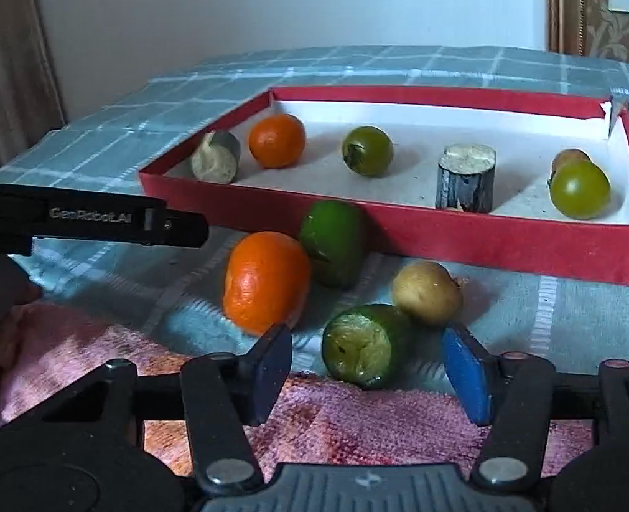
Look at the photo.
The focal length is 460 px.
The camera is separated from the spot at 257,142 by 12.9 inches.
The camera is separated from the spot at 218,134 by 13.2 inches.
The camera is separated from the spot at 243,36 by 37.3 inches.
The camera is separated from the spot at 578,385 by 3.1 inches.
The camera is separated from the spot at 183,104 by 22.1 inches.
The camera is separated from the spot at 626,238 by 6.8 inches.
